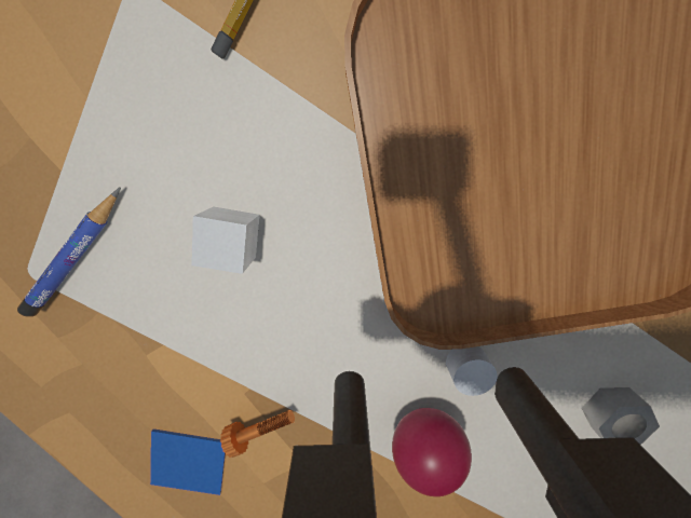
(1) Can you tell how far the cap located at (471, 370) is from the camera?
Solution: 9.3 inches.
(2) What's the lateral misalignment of the cap located at (471, 370) relative to the jaws?
Solution: Right by 2.1 inches.
(3) left/right + up/down from the gripper axis to the block located at (225, 240)
Solution: Left by 4.1 inches, up by 1.7 inches.
(4) lateral delta fingertips to the marker located at (67, 257)
Solution: Left by 8.5 inches.
(5) Gripper needs to go left or right to reach the tile located at (186, 462)?
Solution: Left.
(6) Give me the in-plane correction for aiming the gripper at the bolt located at (241, 435).
Solution: Left by 4.6 inches, down by 4.6 inches.
(7) What's the left-right and up-down distance between where the gripper is pointing and the nut located at (617, 407)?
Solution: Right by 6.4 inches, down by 3.3 inches.
